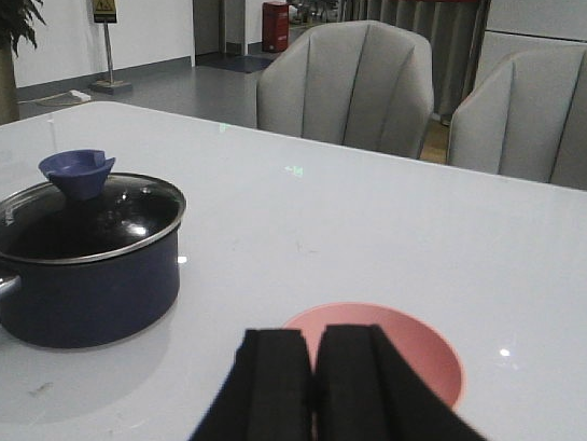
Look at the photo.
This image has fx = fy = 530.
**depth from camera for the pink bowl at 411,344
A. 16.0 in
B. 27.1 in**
A. 16.0 in

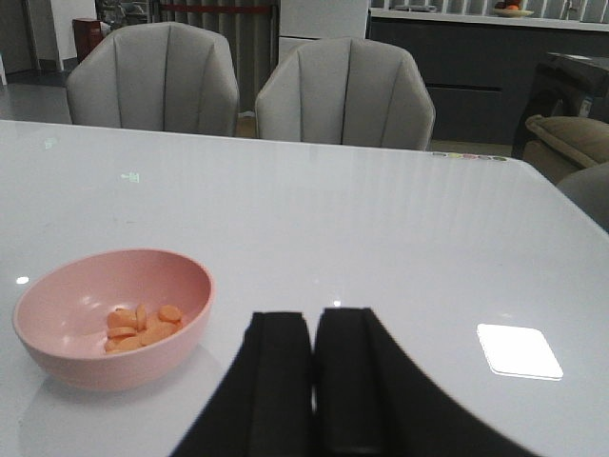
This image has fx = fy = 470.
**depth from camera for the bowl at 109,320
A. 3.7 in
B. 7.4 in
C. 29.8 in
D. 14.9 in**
D. 14.9 in

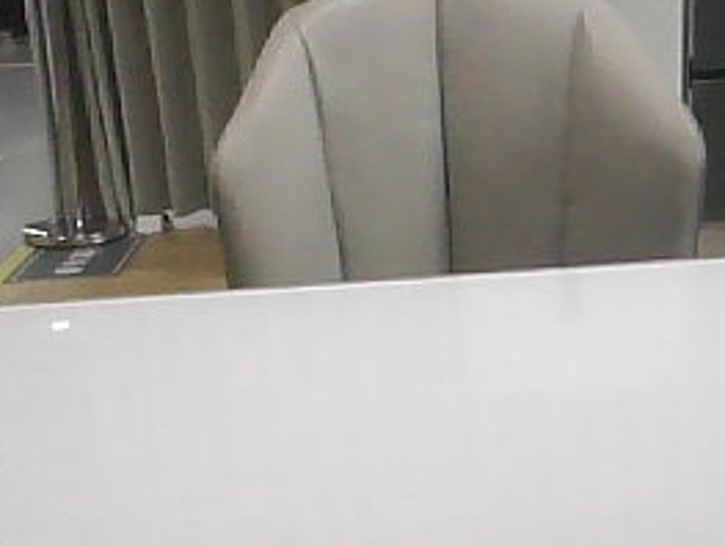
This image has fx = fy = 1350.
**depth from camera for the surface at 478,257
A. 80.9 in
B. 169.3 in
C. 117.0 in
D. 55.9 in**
D. 55.9 in

